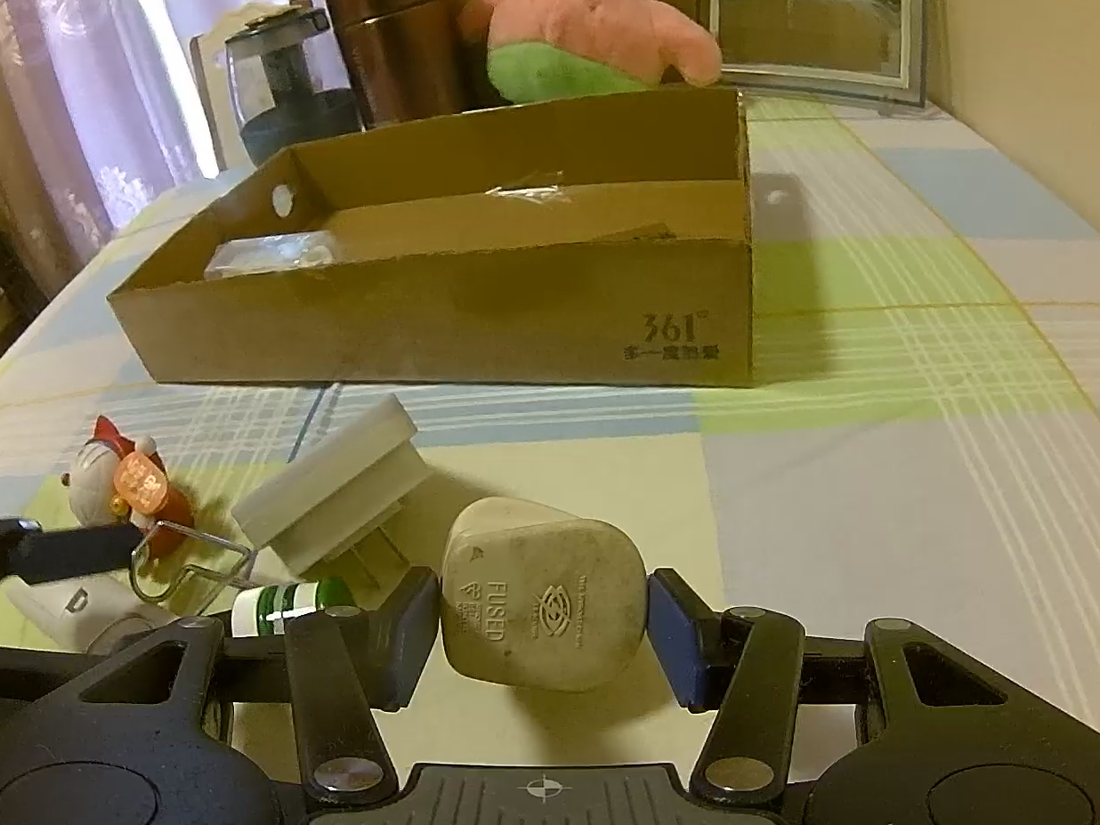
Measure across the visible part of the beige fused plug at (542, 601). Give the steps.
Actual span ≈ 3.8 cm
Opposite edges: (530, 686), (556, 510)
Span in the image = √((556 − 530)² + (686 − 510)²) = 178 px
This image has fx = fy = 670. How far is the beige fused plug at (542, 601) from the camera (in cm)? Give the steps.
Distance from the camera = focal length × actual span / span in the image = 670 × 3.8 / 178 = 14.3 cm
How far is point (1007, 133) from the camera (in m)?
0.39
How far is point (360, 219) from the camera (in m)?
0.46
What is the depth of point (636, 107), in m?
0.38
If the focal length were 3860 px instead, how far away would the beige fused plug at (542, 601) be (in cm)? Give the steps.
Distance from the camera = focal length × actual span / span in the image = 3860 × 3.8 / 178 = 82.4 cm
